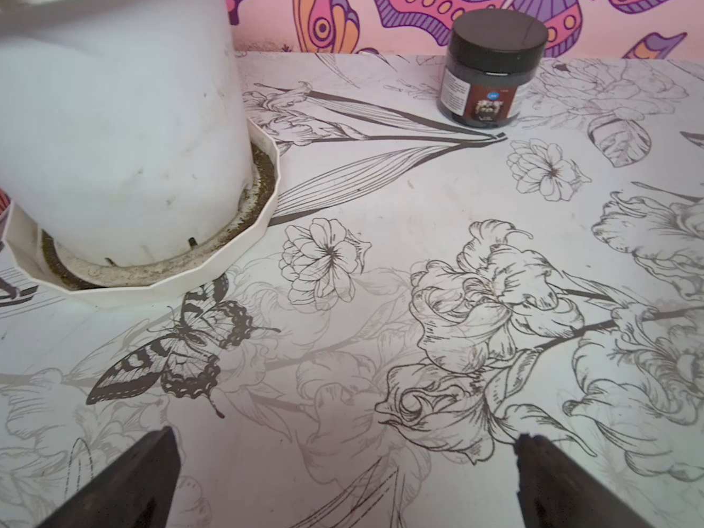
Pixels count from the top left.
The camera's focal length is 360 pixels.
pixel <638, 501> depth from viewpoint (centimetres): 15
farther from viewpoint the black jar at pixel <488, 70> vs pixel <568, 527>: black jar at pixel <488, 70>
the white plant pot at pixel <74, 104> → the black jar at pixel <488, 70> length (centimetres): 25
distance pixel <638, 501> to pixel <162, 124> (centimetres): 25
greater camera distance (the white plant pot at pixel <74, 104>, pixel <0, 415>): pixel <0, 415>
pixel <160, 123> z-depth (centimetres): 15
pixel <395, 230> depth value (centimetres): 23
